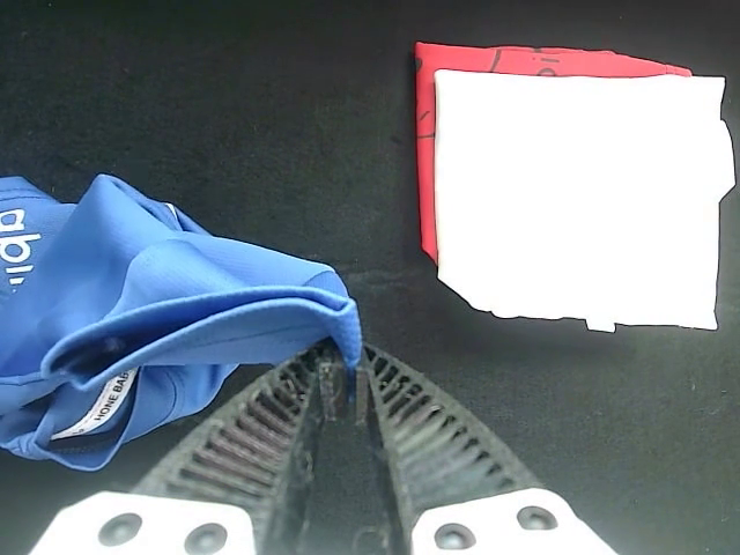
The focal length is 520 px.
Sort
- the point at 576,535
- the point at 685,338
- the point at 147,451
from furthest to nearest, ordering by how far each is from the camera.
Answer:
the point at 685,338 > the point at 147,451 > the point at 576,535

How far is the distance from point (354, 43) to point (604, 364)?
0.256m

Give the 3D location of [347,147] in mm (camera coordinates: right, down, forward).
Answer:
(-10, -75, 321)

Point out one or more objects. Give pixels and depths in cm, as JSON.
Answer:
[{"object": "red shirt", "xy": [427, 139], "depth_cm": 31.3}, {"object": "folded white shirt", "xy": [578, 197], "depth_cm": 29.7}]

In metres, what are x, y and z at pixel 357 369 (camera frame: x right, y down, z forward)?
(-0.002, 0.024, 0.124)

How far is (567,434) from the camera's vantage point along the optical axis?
32.9 cm

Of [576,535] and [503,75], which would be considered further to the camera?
[503,75]

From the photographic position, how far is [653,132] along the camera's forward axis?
299mm

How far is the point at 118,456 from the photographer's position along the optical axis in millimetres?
286

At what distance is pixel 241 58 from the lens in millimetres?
315

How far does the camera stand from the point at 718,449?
1.122 ft

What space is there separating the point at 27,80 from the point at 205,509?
31.2cm

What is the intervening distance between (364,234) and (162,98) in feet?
0.465

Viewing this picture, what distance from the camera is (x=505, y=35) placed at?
0.340m

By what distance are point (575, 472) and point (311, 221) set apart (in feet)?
0.738

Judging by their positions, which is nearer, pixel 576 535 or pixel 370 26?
pixel 576 535

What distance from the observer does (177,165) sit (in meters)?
0.306

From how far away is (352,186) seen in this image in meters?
0.320
